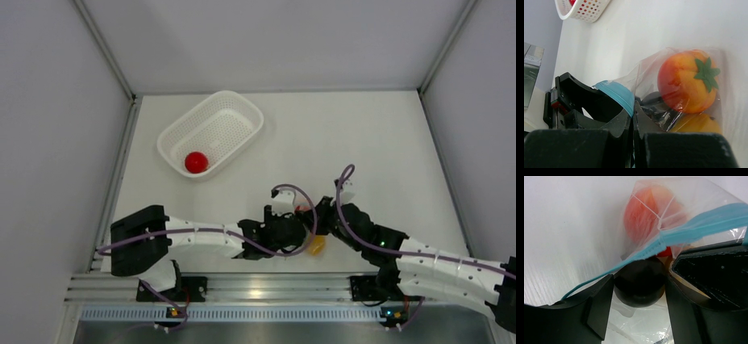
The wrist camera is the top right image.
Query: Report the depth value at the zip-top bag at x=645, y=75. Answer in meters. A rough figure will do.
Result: 0.26
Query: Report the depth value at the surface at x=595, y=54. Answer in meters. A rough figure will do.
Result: 0.40
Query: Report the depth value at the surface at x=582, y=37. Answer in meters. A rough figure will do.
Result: 0.47
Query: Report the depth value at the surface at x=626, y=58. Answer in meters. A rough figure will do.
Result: 0.31
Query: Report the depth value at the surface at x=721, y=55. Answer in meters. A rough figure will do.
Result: 0.19
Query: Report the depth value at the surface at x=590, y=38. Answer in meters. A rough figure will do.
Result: 0.43
